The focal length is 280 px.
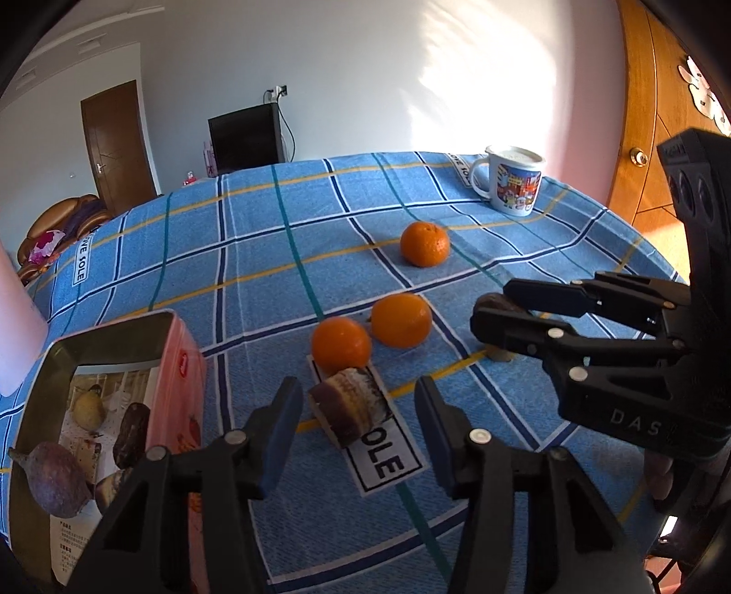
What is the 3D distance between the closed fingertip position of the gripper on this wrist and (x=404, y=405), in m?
0.038

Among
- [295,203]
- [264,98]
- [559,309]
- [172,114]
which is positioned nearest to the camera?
[559,309]

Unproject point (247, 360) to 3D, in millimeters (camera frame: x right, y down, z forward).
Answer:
(-73, 32, 174)

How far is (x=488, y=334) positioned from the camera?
0.130 m

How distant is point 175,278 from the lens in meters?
0.252

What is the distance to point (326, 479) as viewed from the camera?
0.119 metres

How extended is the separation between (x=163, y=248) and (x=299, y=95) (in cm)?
145.6

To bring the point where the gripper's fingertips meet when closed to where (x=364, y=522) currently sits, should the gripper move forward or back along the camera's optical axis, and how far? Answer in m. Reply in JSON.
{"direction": "back", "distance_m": 0.028}

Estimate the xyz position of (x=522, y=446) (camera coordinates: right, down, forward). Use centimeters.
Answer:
(9.3, 7.5, 12.4)

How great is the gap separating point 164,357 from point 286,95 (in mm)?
1728

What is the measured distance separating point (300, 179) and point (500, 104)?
0.957m

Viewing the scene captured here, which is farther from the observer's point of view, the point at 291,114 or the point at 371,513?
the point at 291,114

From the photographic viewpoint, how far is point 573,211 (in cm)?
32.1

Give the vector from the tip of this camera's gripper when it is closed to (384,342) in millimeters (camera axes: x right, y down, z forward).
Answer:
(17, -16, 44)

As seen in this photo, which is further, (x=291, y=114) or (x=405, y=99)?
(x=291, y=114)

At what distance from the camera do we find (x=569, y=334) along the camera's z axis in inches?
3.52

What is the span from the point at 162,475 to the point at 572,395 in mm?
124

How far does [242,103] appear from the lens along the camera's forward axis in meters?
1.427

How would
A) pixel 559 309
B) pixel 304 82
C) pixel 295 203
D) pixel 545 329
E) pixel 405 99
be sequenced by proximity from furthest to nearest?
pixel 304 82
pixel 405 99
pixel 295 203
pixel 559 309
pixel 545 329

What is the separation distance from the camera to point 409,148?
109.2 centimetres

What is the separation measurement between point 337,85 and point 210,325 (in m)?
1.422

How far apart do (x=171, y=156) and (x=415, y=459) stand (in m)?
3.799

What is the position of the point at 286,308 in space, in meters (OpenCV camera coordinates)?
(-0.056, -0.003, 0.213)

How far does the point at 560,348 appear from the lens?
8.6 cm

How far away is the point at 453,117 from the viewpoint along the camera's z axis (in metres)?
0.888

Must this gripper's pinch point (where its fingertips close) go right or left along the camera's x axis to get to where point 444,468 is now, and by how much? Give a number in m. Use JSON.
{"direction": "right", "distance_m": 0.026}

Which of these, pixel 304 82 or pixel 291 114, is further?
pixel 291 114
